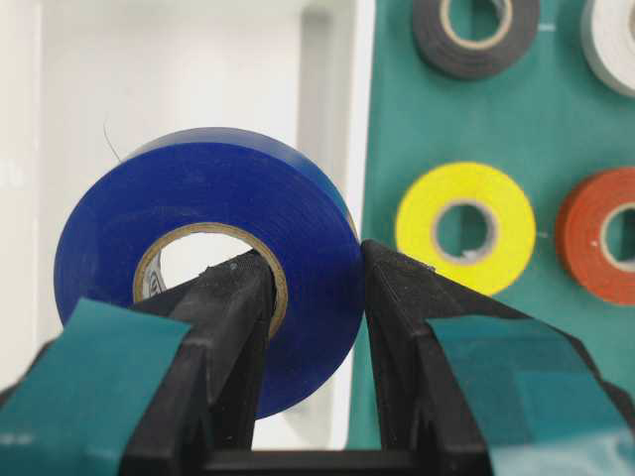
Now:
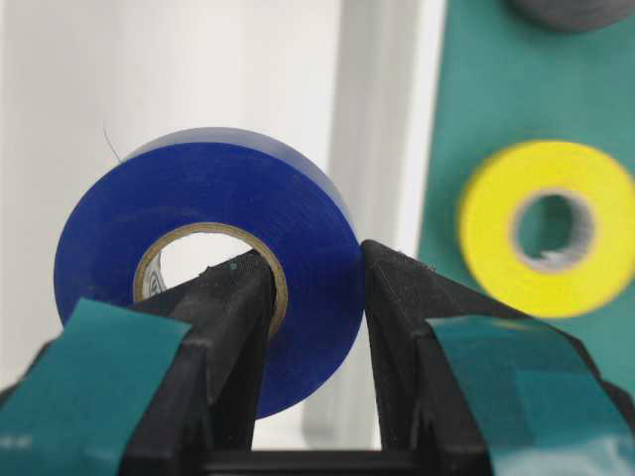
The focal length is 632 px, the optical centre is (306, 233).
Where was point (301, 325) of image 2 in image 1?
moved
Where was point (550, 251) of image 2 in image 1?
[469, 250]
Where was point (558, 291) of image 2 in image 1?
[472, 279]
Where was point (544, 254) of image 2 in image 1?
[464, 253]
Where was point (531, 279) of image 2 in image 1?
[450, 270]
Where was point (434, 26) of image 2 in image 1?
[364, 78]
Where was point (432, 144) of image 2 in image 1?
[370, 169]
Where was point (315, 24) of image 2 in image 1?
[276, 79]
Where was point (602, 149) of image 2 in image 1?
[503, 169]
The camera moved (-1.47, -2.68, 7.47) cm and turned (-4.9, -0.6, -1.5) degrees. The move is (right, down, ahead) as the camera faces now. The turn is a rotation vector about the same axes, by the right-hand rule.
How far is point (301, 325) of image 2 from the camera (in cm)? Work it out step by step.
Match in image 1: it moved, so can't triangulate
Depth: about 15.4 cm
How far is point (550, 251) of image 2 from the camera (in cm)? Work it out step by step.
Match in image 1: (469, 250)
Lens distortion: small
Without the rotation = (469, 250) rotated by (4.9, 0.6, 1.5) degrees = (476, 200)
Shift in x = 476 - 550 = -74 px
Pixels from centre = 476 - 306 = 170 px
Depth = (focal length * move right - pixels from centre * move ahead) / shift = (632 * (-1.47) - 170 * 7.47) / (-74) = (-929.04 - 1269.9) / (-74) = -2198.94 / (-74) = 29.7 cm
